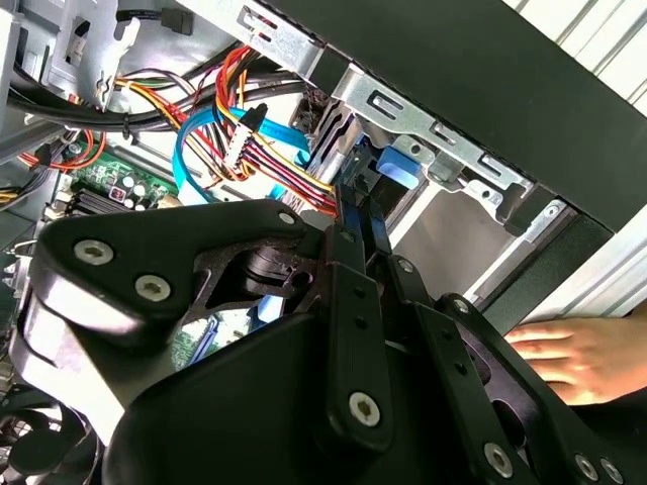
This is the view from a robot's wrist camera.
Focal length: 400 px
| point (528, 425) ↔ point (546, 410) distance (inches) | 0.2 |
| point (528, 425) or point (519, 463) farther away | point (528, 425) |
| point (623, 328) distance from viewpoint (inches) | 15.3 |
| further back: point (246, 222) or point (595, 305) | point (595, 305) |
